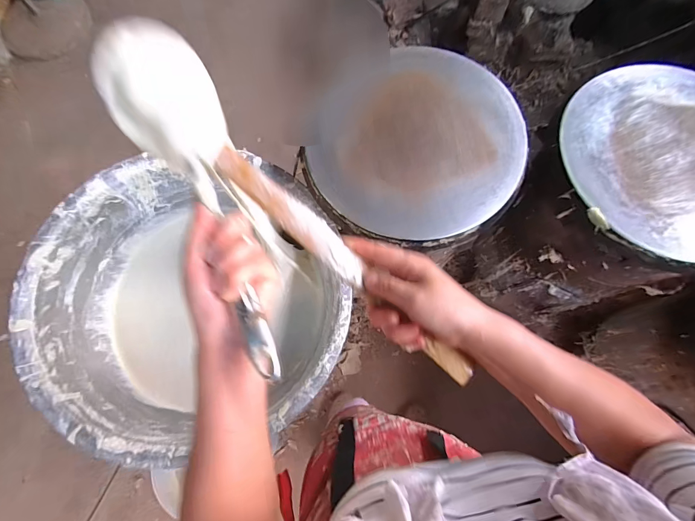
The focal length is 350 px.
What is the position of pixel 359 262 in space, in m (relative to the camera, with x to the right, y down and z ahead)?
(0.011, 0.001, 0.328)

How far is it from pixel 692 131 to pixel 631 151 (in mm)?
113

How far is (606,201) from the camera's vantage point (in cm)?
54.6

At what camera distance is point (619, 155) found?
1.848ft

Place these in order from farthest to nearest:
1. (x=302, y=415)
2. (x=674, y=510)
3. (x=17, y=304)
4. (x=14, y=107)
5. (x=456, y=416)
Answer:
(x=14, y=107) → (x=302, y=415) → (x=456, y=416) → (x=17, y=304) → (x=674, y=510)

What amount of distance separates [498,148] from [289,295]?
18.73 inches

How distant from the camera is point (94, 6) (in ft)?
5.915

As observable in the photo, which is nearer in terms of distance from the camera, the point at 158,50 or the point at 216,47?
the point at 158,50

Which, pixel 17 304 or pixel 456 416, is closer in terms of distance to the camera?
pixel 17 304

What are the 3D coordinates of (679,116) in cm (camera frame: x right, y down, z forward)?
(56.0, -24.4, 58.9)

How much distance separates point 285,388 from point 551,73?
161.2 centimetres

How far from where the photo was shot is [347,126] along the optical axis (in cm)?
59.1

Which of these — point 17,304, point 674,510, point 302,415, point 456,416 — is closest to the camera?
point 674,510

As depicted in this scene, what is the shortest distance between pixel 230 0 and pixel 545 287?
1.844 metres

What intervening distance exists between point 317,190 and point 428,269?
325mm

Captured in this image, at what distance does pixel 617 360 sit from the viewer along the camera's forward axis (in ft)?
2.807

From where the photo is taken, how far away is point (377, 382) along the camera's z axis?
1258 millimetres

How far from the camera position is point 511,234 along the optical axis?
0.804m

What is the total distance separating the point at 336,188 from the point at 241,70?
144.8 centimetres

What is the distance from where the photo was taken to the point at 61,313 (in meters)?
0.628

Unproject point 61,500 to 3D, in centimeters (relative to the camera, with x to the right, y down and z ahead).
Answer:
(-96.2, 80.6, 117.2)

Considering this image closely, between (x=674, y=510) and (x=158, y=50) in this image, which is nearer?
(x=674, y=510)

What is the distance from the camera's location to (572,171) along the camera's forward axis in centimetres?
56.1
